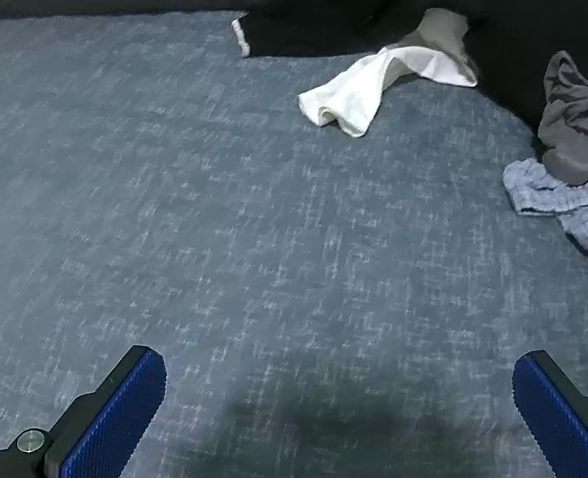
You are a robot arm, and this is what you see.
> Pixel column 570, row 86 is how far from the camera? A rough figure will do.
354 mm
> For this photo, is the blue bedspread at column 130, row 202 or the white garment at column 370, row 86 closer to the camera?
the blue bedspread
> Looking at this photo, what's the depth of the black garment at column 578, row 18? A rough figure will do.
346 mm
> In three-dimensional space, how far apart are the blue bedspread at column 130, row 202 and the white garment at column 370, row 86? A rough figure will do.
236 mm
